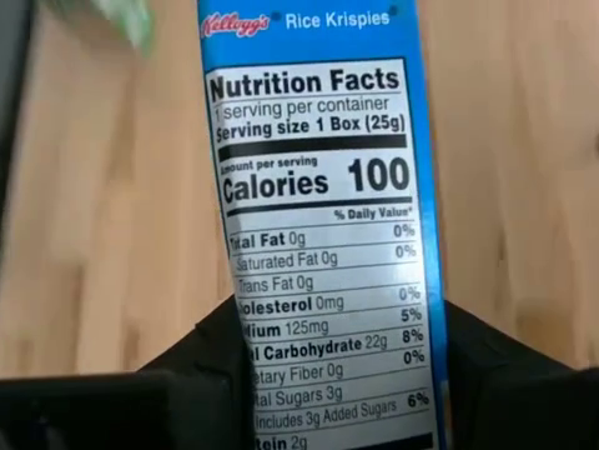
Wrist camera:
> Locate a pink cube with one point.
Not in the image
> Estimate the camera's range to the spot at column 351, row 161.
About 68 mm
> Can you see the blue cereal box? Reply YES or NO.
YES
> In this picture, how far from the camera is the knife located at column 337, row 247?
No knife in this image
